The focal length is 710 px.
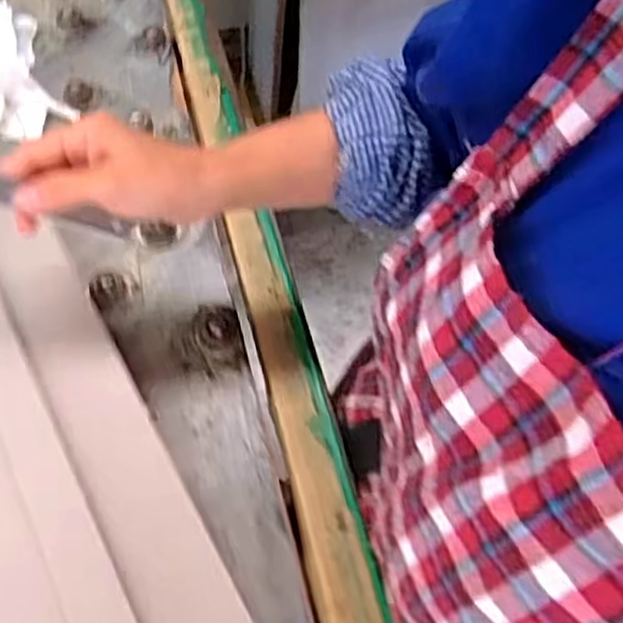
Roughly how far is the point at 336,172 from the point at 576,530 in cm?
24.2

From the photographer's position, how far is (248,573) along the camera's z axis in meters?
0.46

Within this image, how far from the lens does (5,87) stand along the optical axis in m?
0.57

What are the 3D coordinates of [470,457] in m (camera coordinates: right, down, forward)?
(0.052, 0.047, 0.279)

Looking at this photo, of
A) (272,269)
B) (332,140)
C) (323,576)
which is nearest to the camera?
(332,140)

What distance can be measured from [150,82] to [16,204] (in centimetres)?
28.0

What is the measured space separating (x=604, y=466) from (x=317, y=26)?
3.470 ft

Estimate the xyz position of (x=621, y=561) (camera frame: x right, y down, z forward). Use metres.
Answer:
(0.080, 0.063, 0.226)

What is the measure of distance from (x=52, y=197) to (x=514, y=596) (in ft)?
0.94

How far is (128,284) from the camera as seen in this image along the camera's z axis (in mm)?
524

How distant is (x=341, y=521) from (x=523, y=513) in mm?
250

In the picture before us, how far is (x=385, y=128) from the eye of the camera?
16.17 inches

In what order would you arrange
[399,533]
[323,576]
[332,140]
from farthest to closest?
[323,576] > [332,140] > [399,533]

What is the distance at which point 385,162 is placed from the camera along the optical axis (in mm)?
418

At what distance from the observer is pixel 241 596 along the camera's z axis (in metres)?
0.45

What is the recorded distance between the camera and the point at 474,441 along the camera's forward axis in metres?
0.28

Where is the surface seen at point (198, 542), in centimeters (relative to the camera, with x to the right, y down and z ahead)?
(-7.2, 13.3, 45.3)

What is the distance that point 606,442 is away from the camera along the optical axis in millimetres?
231

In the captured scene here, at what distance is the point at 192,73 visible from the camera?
0.63m

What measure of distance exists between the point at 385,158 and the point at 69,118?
12.43 inches

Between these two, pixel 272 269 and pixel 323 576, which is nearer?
pixel 323 576

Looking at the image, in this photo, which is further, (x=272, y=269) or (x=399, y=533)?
(x=272, y=269)
